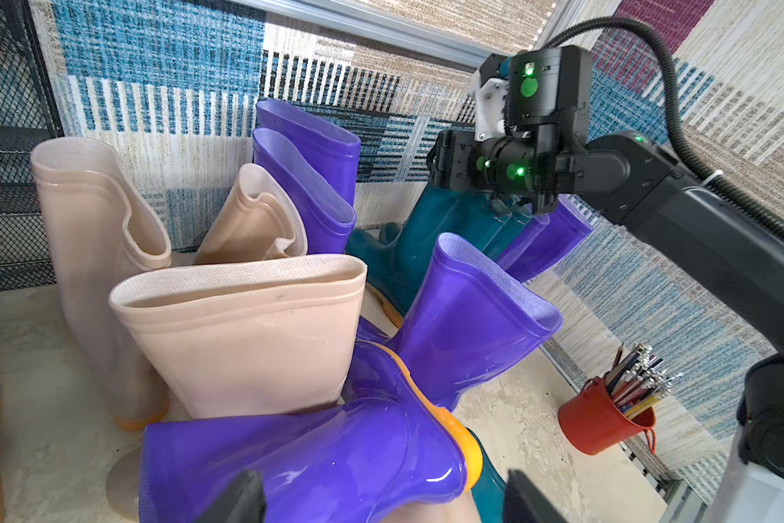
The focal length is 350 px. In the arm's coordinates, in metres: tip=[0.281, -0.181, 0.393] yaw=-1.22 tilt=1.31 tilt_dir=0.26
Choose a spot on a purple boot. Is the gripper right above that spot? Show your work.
Purple boot: at (308, 474)
Going straight down, the gripper lands: below the image
Error right in the image: about -0.004 m
Error up in the image: about 0.057 m
Image right, in the arm's axes = (cos(yaw), sin(yaw)) = (cos(-1.22), sin(-1.22)) = (0.344, -0.939)
Image up, in the arm's axes = (-sin(yaw), cos(yaw)) = (0.939, 0.344)
Move = error right * image right + error up * image up = -0.004 * (0.344, -0.939) + 0.057 * (0.939, 0.344) = (0.052, 0.023) m
Goal = tip + move = (0.281, -0.181) + (0.052, 0.023) = (0.333, -0.158) m
Length of the move = sqrt(0.052^2 + 0.023^2) = 0.057 m
Lined up (within 0.02 m)? 0.057 >= 0.02, so no
